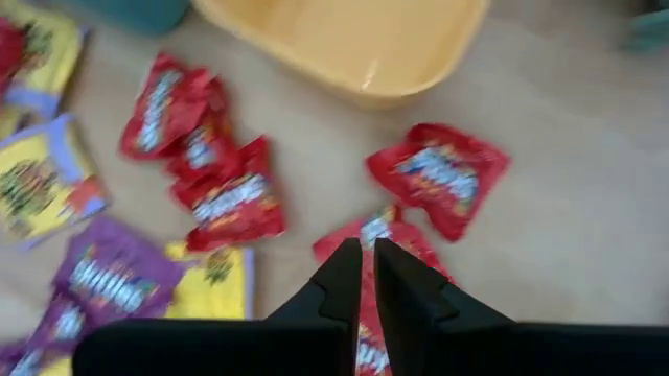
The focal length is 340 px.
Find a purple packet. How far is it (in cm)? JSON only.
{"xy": [117, 275], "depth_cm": 23.6}
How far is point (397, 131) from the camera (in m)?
0.230
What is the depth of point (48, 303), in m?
0.259
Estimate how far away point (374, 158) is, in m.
0.215
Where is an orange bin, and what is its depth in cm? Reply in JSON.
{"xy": [377, 48], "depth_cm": 23.0}
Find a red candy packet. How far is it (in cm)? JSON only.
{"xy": [442, 168], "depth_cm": 21.1}
